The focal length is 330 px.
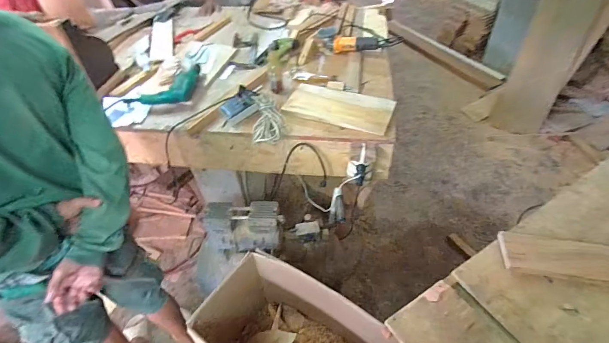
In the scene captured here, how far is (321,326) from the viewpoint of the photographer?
120.7 centimetres

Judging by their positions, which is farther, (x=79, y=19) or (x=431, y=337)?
(x=79, y=19)

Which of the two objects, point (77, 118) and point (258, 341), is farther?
point (258, 341)

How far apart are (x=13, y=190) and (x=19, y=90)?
205 millimetres

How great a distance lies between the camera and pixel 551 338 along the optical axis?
652 mm

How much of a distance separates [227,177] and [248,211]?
0.333 metres

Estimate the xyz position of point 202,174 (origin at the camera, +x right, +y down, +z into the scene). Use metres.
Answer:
(-0.460, 0.015, 1.485)

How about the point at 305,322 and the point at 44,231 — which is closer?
the point at 44,231

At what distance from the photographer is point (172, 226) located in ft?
6.439

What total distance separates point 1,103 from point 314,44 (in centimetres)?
130.4

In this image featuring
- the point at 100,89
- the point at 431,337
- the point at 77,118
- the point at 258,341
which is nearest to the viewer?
the point at 431,337

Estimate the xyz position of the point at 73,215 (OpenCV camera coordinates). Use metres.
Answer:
(-0.528, 0.102, 0.753)

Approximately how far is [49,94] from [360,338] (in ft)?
3.728

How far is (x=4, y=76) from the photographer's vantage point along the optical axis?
2.013 feet

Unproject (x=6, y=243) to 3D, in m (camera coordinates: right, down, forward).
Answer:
(-0.579, 0.141, 0.639)

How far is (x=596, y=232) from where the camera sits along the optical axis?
81.6cm

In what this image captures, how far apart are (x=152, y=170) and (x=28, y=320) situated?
145.7 cm

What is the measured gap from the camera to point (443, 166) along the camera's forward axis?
229.7 cm

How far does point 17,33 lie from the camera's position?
621 mm

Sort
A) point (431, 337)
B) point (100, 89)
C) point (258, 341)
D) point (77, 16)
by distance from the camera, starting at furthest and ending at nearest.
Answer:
point (77, 16), point (100, 89), point (258, 341), point (431, 337)

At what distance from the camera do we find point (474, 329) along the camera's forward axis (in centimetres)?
67.2

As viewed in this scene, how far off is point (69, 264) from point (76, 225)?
89 millimetres

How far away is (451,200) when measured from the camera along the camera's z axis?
220.2 cm
